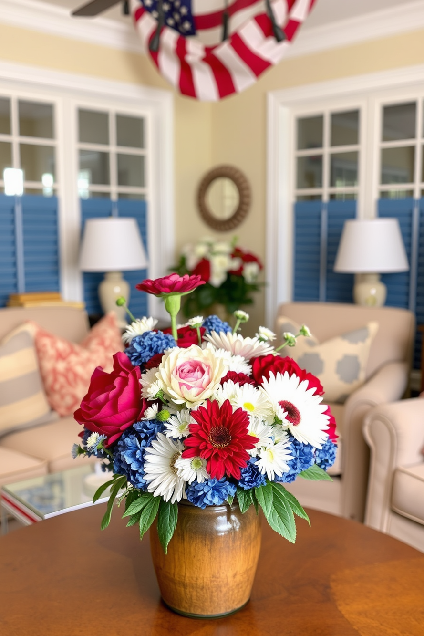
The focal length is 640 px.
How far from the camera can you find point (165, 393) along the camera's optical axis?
3.23ft

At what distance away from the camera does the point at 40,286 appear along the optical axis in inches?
148

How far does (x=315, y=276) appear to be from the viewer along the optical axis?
4028mm

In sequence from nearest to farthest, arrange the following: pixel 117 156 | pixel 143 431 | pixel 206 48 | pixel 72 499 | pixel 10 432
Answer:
pixel 143 431
pixel 72 499
pixel 10 432
pixel 206 48
pixel 117 156

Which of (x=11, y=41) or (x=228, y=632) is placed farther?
(x=11, y=41)

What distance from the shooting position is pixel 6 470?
2.22 meters

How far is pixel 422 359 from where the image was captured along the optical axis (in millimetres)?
3134

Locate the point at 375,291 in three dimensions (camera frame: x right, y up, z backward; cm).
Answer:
(88, 14, -347)

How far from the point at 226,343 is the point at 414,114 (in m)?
2.89

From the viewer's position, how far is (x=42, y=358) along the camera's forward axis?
2.78 metres

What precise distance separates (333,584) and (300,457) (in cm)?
42

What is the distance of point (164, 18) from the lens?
3.23m

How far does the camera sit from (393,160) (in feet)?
12.0

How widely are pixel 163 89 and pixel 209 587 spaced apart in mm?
3606

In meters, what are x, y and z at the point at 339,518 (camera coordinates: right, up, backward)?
(0.31, -0.50, -1.58)

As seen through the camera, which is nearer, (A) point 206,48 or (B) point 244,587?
(B) point 244,587

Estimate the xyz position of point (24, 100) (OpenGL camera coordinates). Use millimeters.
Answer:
(-1047, 1208, -3600)

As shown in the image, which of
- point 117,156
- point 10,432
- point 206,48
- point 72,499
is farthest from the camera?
point 117,156

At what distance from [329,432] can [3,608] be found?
0.69 meters

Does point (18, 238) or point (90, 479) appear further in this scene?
point (18, 238)

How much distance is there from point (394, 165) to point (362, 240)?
63cm

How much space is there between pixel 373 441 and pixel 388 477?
14cm

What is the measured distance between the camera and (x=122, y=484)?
1081 mm
